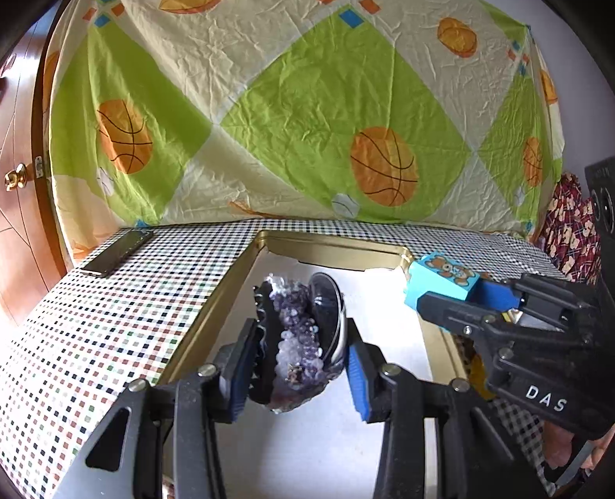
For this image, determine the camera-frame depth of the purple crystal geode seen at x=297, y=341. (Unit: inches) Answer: I'd say 3.7 inches.
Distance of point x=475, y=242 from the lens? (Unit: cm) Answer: Its depth is about 47.4 centimetres.
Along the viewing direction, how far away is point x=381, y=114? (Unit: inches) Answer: Roughly 14.8 inches.
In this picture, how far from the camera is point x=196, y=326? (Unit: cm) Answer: About 16.1 centimetres.
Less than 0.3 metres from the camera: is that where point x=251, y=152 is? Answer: No
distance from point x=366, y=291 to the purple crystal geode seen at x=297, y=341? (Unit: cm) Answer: I'd say 19.7 centimetres.
